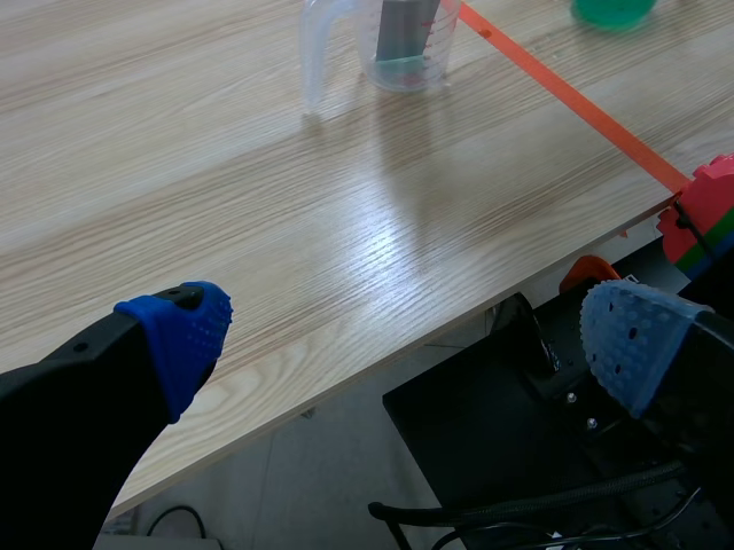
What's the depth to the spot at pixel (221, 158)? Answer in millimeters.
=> 351 millimeters from the camera.
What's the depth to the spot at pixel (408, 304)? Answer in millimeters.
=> 284 millimeters from the camera.
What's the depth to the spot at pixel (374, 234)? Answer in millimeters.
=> 310 millimeters from the camera.
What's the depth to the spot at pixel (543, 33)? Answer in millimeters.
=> 416 millimeters from the camera.
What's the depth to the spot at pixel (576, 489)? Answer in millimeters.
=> 405 millimeters from the camera.
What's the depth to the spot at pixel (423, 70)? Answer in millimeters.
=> 359 millimeters from the camera.
